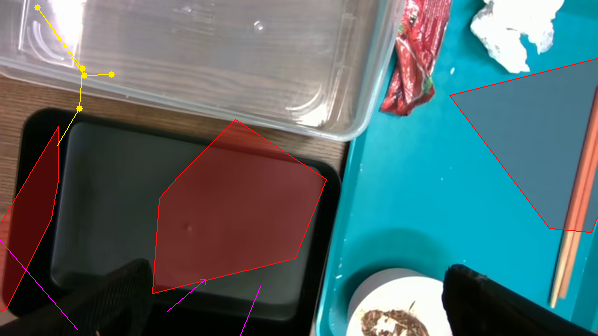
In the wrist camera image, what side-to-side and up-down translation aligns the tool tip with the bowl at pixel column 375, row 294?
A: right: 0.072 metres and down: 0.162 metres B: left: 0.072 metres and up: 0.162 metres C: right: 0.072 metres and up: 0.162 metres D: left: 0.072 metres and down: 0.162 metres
A
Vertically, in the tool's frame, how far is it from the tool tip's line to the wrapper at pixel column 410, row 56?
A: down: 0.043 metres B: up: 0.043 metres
B
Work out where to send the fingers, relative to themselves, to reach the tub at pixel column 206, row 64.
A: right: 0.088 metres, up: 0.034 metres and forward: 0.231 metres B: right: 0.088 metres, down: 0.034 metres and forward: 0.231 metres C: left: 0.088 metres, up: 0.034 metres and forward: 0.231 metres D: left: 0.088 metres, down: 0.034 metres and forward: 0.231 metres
C
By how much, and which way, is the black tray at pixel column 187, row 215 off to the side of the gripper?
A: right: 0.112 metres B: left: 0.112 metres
B
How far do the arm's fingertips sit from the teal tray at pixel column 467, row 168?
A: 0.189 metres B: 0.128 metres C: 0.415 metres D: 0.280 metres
D
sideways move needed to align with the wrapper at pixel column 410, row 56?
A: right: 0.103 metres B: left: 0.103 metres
A
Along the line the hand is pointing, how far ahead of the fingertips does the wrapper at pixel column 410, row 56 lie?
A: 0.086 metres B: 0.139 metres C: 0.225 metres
C
